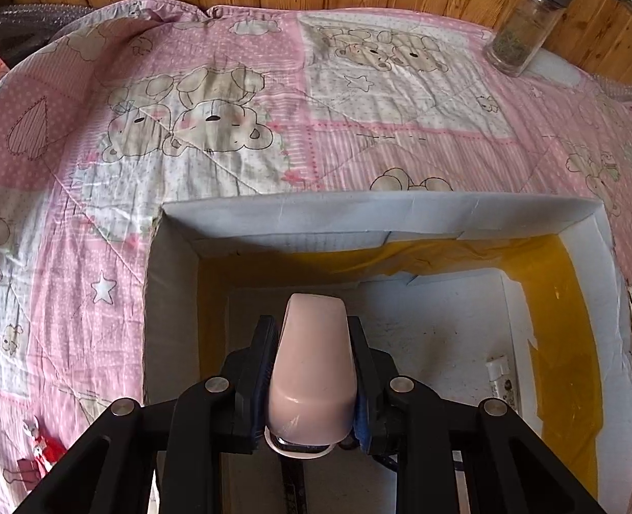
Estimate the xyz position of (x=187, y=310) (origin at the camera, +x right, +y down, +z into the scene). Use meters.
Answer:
(-0.055, 0.023, 0.125)

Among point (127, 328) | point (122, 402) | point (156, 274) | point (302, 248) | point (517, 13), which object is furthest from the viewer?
point (517, 13)

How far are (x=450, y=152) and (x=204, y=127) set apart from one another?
0.233 meters

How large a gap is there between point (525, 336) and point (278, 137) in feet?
0.871

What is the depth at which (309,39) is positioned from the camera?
0.315m

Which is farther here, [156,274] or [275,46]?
[275,46]

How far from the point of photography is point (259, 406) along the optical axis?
7.5cm

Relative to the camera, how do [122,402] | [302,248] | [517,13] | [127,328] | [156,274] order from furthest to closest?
[517,13], [127,328], [302,248], [156,274], [122,402]

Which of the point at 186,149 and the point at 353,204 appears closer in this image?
the point at 353,204

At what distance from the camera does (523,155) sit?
0.910 feet

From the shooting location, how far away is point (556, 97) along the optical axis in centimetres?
33.2

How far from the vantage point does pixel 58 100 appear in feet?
0.747

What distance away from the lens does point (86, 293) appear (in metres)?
0.206

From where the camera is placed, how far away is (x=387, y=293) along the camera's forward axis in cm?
21.9

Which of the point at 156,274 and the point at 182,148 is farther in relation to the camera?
the point at 182,148

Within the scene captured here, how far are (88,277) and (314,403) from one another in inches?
9.22

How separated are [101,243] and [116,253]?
20mm

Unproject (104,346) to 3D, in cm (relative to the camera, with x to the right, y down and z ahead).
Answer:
(-16.0, 7.0, 19.3)

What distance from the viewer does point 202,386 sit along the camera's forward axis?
0.077m

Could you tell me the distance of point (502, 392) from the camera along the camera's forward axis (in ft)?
0.620

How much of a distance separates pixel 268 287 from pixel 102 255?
5.79 inches

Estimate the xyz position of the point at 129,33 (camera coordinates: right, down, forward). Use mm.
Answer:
(-252, -301, 288)

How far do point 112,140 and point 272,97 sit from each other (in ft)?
0.562
